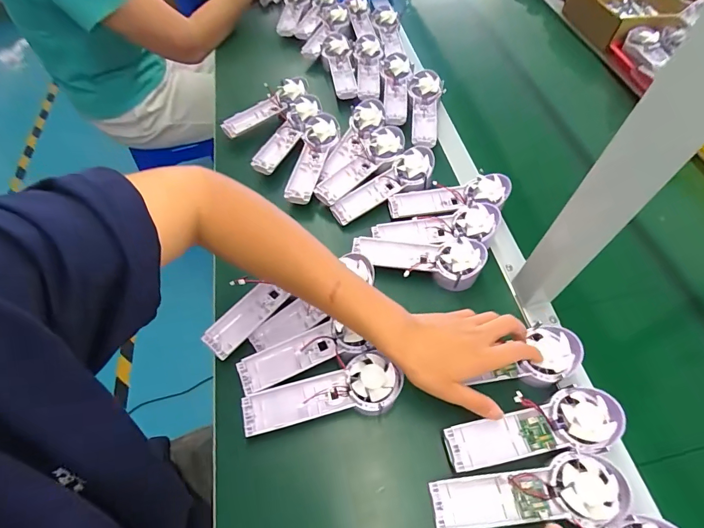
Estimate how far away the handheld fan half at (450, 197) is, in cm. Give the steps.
Edge pixels: (388, 202), (511, 189)
Actual span ≈ 18.8 cm
Span in the image = √((511 − 388)² + (202 − 189)²) = 124 px
Focal length ≈ 380 px
Distance from the camera = focal length × actual span / span in the image = 380 × 18.8 / 124 = 57.6 cm
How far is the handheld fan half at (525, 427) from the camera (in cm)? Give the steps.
Edge pixels: (443, 440), (624, 412)
Actual span ≈ 19.0 cm
Span in the image = √((624 − 443)² + (440 − 412)²) = 183 px
Distance from the camera = focal length × actual span / span in the image = 380 × 19.0 / 183 = 39.5 cm
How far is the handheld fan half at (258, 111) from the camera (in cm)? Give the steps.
Edge pixels: (226, 135), (305, 80)
Actual span ≈ 17.5 cm
Span in the image = √((305 − 226)² + (135 − 80)²) = 96 px
Distance from the camera = focal length × actual span / span in the image = 380 × 17.5 / 96 = 69.3 cm
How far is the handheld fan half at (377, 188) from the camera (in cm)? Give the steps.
Edge pixels: (338, 223), (433, 154)
Actual span ≈ 18.3 cm
Span in the image = √((433 − 338)² + (223 − 154)²) = 117 px
Distance from the camera = focal length × actual span / span in the image = 380 × 18.3 / 117 = 59.4 cm
